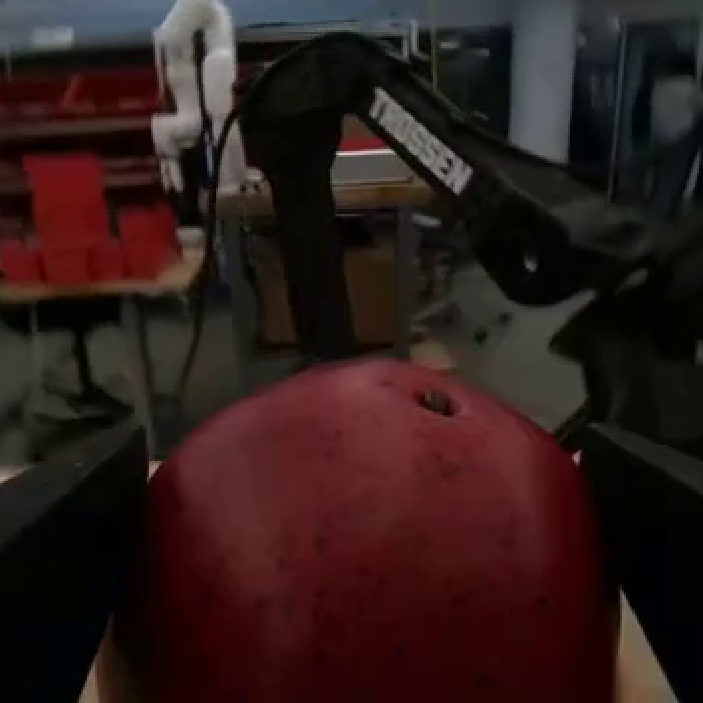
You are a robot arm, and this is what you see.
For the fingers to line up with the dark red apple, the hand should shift 0.4 cm left.
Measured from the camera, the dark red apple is 7.6 cm away.
